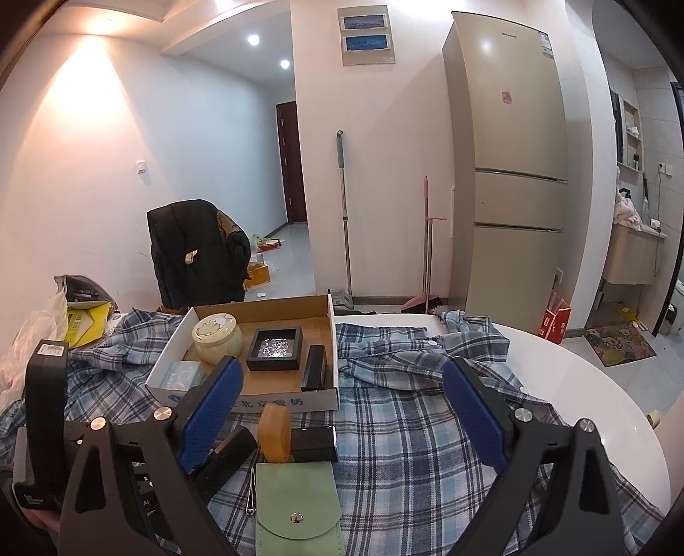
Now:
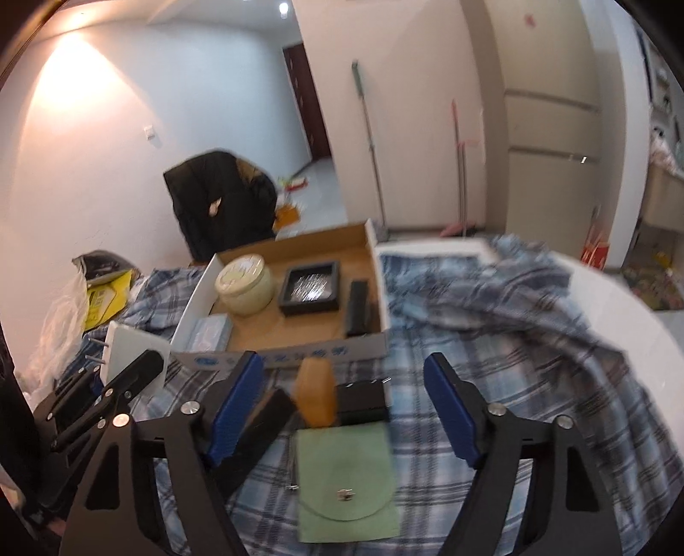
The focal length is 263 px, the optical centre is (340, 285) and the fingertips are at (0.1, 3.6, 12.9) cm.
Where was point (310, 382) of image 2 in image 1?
[271, 421]
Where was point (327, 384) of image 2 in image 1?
[285, 426]
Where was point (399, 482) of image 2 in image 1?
[344, 511]
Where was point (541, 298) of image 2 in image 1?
[475, 364]
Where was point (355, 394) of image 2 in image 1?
[308, 437]
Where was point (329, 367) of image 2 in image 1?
[287, 413]
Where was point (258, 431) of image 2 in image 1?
[223, 461]
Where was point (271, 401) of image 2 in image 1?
[236, 438]
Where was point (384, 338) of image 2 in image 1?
[336, 393]
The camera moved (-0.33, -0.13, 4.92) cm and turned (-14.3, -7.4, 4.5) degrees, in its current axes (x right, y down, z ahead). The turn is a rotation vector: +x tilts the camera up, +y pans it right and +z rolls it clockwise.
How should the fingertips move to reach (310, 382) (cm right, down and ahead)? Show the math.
Same point in image 1: (271, 421)
Lens distortion: too large to triangulate
Estimated depth ≈ 16.9 cm
Right of the camera ≈ -2.1 cm
Down from the camera ≈ 6.5 cm
From the fingertips = (right, down, depth) − fingertips = (-2.1, 6.5, 16.9) − (0.1, 3.6, 12.9) = (-2.2, 2.9, 4.0) cm
If I closed now, would that point be between the fingertips? no
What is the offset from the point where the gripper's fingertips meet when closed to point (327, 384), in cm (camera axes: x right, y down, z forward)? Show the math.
Same point in image 1: (285, 426)
Lens distortion: too large to triangulate
Estimated depth ≈ 17.4 cm
Right of the camera ≈ -0.9 cm
Down from the camera ≈ 6.9 cm
From the fingertips = (right, down, depth) − fingertips = (-0.9, 6.9, 17.4) − (0.1, 3.6, 12.9) = (-1.0, 3.3, 4.5) cm
If I closed now, would that point be between the fingertips? no
